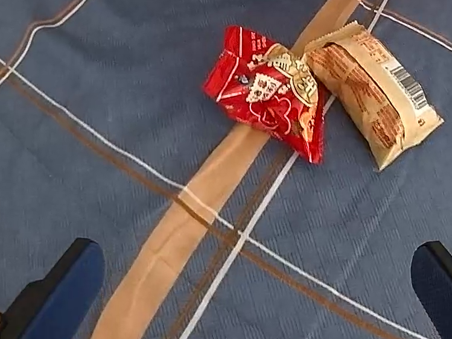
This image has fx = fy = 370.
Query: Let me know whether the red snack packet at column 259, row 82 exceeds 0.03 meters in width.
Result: yes
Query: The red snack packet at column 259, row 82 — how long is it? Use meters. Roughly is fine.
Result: 0.07 meters
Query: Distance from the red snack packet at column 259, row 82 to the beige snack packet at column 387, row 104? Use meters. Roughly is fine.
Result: 0.08 meters
